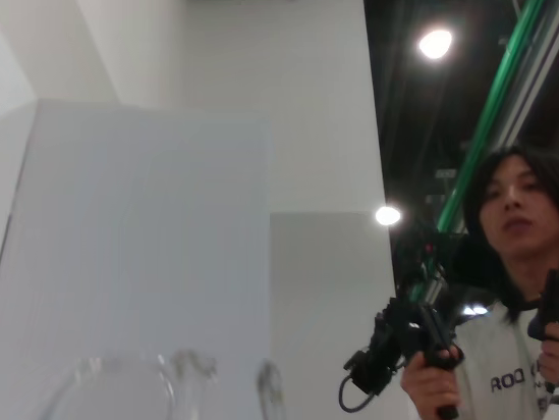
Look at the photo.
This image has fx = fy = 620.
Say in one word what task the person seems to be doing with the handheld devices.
Teleoperation
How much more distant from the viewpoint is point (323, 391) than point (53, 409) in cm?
98.3
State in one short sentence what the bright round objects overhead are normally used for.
They are used to light up the space.
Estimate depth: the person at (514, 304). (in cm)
114.4
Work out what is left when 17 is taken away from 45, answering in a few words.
Twenty-eight is left
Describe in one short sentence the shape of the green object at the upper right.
It is long, straight and narrow, like a bar.
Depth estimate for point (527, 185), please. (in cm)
112.8
